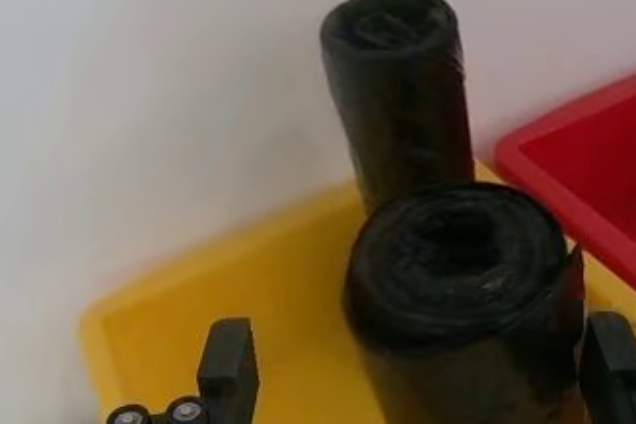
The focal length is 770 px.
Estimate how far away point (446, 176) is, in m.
0.259
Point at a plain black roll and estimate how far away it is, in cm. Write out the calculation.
Pixel: (389, 43)
Edges: (337, 110), (462, 78)
Size in the image = sqrt((462 - 337)**2 + (110 - 78)**2) = 129 px
True size ~ 4.2 cm
Distance = focal length * true size / size in the image = 770 * 4.2 / 129 = 25.1 cm
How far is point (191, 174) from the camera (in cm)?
32.2
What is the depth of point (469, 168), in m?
0.270
